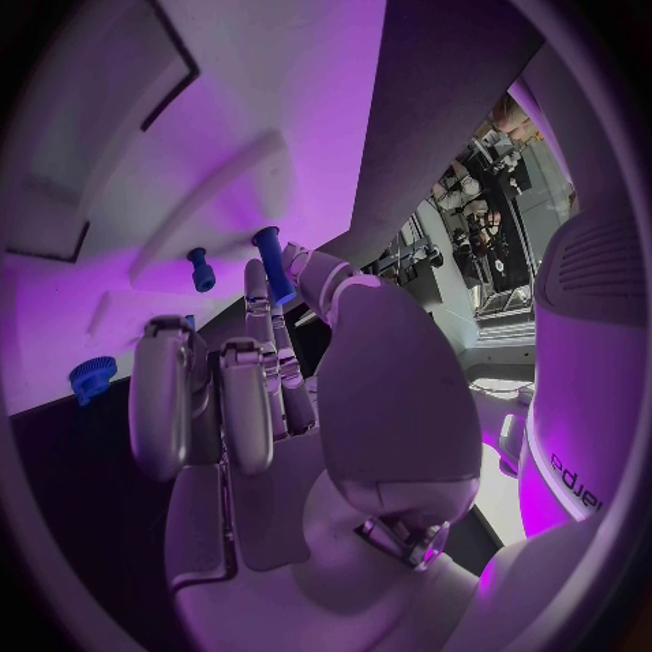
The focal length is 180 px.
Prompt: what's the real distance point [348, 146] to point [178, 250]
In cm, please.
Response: approx 11.3 cm

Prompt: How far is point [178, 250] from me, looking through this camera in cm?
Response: About 8.0 cm from the camera.

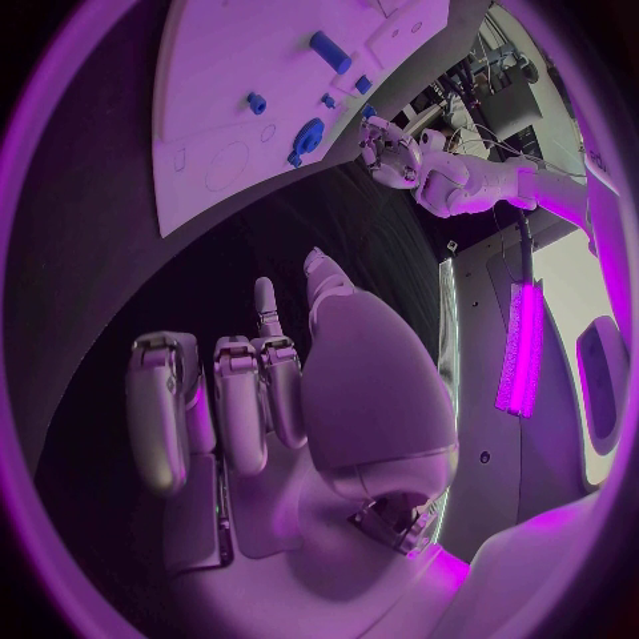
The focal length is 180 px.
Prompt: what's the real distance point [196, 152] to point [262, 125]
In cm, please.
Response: approx 8.5 cm

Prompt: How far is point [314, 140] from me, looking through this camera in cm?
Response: About 24.3 cm from the camera.

